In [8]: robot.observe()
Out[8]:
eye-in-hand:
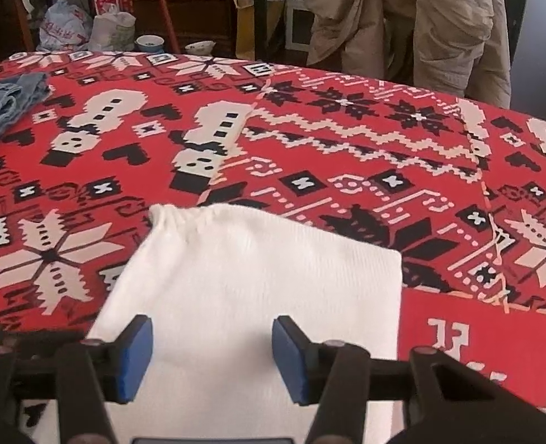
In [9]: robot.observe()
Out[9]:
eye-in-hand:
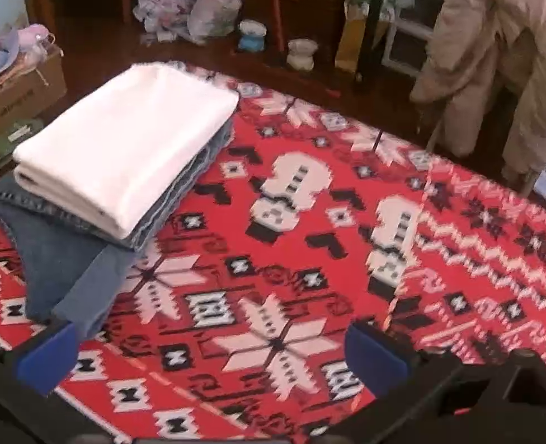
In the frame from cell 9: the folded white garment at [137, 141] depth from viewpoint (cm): 39.8
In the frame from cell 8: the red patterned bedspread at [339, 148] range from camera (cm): 35.8
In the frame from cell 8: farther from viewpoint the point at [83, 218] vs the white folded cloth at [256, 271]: point at [83, 218]
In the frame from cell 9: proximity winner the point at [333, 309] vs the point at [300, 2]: point at [333, 309]
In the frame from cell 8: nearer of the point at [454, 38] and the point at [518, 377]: point at [518, 377]
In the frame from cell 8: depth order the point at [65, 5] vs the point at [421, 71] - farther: point at [65, 5]
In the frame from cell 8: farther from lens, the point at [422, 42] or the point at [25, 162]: point at [422, 42]
